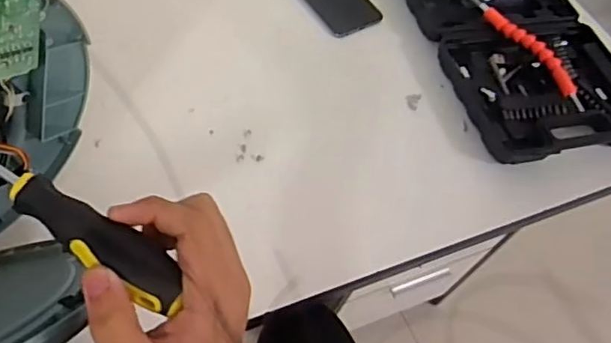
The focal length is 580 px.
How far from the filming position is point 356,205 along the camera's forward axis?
1.870ft

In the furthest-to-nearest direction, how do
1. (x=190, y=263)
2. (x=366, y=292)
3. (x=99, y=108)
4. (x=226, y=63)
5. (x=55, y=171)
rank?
(x=366, y=292), (x=226, y=63), (x=99, y=108), (x=55, y=171), (x=190, y=263)

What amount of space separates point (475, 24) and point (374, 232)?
30.1cm

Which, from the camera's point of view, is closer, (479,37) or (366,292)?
(479,37)

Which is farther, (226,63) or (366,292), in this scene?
(366,292)

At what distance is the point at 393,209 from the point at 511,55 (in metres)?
0.258

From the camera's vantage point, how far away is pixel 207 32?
0.659m

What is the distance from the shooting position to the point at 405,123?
62.3cm

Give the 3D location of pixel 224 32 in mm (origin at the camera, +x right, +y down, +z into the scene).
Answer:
(-95, -162, 659)

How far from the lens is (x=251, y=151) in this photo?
57.8 centimetres

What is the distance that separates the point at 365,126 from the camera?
0.614m

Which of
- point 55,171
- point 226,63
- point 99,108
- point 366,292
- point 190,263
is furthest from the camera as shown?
point 366,292

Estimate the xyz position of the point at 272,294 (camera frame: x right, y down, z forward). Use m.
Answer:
(-0.030, 0.104, 0.516)

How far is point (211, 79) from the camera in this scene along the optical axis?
61.5 cm

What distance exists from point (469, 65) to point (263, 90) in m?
0.242

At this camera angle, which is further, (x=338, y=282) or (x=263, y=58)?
(x=263, y=58)

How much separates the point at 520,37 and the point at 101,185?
482 mm

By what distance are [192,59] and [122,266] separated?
0.374 metres

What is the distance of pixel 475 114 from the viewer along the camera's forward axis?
25.30 inches

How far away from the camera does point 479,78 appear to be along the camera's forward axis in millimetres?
668

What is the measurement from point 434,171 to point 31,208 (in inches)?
15.90

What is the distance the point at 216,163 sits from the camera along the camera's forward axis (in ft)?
1.856

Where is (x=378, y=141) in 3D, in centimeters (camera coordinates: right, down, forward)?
(7.4, -3.3, 60.5)
